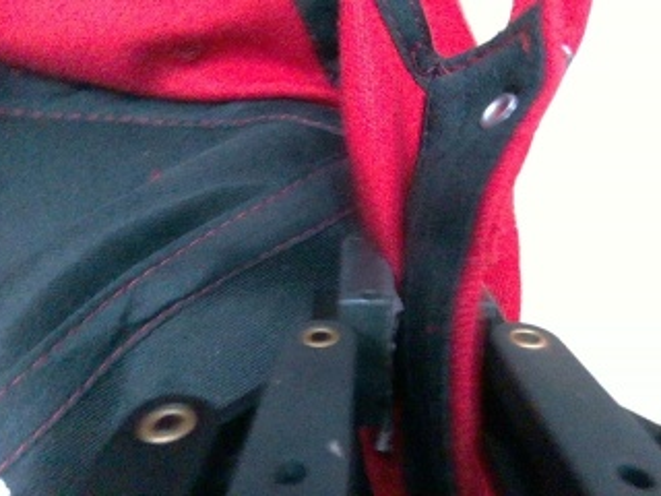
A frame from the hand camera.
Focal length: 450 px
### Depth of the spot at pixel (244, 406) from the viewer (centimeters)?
6.5 centimeters

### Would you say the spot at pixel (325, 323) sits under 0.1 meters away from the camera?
yes

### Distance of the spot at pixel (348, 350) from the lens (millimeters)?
70 millimeters

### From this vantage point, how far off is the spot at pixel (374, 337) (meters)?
0.080 meters

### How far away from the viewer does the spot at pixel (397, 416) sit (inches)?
3.3 inches

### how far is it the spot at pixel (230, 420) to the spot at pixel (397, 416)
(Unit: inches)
1.4 inches

